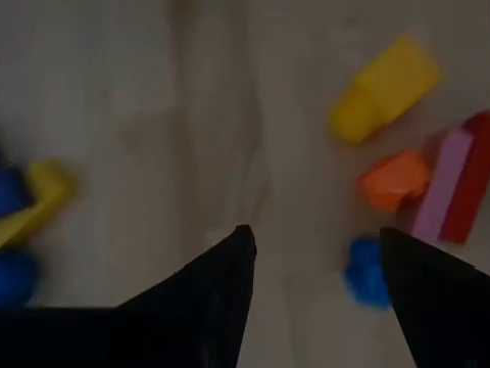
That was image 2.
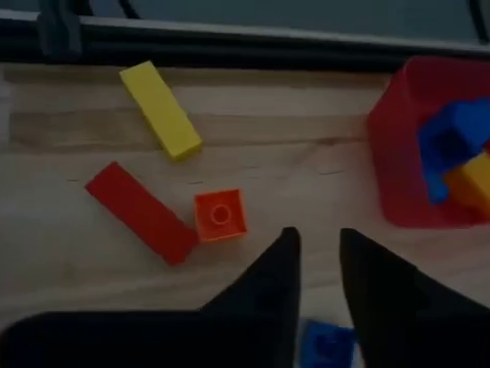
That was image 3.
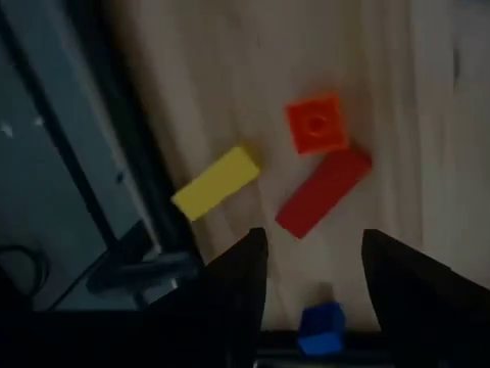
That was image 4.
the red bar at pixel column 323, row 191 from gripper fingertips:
4 inches.
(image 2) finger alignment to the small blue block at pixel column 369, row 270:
Right by 1 inch, down by 2 inches.
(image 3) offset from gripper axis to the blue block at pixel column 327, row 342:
Right by 1 inch, down by 5 inches.
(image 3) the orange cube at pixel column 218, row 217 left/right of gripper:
Left.
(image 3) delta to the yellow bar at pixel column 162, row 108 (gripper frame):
Left by 4 inches, up by 1 inch, forward by 5 inches.
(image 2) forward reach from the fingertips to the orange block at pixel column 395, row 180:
3 inches.
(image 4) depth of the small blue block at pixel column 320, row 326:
10 inches.
